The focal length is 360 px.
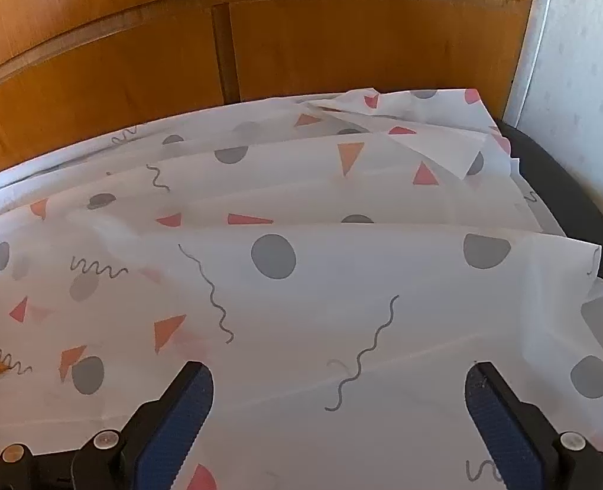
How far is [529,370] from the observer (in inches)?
7.66

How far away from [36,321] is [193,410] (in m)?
0.256

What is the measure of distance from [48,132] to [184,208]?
10.18 inches

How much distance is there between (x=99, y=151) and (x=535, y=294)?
18.24 inches

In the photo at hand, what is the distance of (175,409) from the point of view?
0.279ft

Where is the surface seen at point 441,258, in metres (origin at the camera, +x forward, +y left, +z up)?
(0.213, -0.087, -0.008)

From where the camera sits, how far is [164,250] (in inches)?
10.66

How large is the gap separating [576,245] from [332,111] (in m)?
0.284

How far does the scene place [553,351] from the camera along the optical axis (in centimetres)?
18.0

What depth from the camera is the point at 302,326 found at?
236mm

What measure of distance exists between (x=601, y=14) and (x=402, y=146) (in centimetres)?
30.9

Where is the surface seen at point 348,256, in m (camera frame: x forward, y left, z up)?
(0.231, -0.030, -0.008)

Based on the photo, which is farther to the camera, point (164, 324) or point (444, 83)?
point (444, 83)

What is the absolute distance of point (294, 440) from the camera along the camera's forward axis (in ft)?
0.613

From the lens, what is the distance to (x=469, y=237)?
20.8 centimetres

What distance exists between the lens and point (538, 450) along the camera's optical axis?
5.8cm

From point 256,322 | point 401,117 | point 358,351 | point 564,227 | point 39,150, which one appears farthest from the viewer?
point 39,150

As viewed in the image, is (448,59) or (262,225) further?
(448,59)

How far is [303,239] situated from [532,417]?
0.597ft

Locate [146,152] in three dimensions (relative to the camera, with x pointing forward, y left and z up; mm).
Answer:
(372, 174, 103)

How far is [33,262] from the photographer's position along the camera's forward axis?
0.965 feet

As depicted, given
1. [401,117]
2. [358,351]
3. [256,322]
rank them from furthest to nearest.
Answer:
[401,117] → [256,322] → [358,351]
